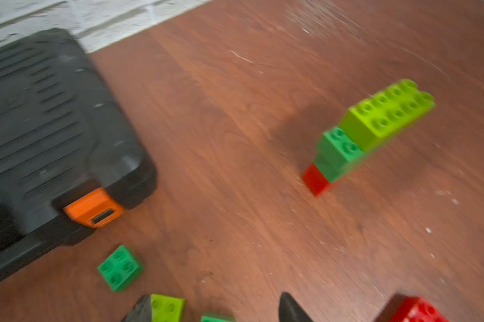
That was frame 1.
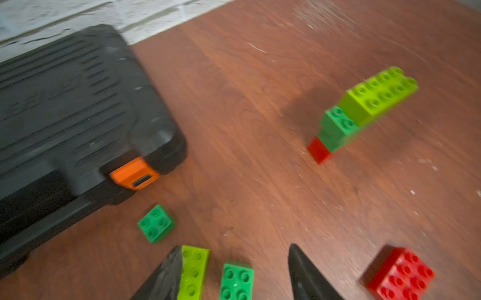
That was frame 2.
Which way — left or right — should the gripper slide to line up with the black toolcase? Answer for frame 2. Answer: Left
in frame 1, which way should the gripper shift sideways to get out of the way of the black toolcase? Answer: Right
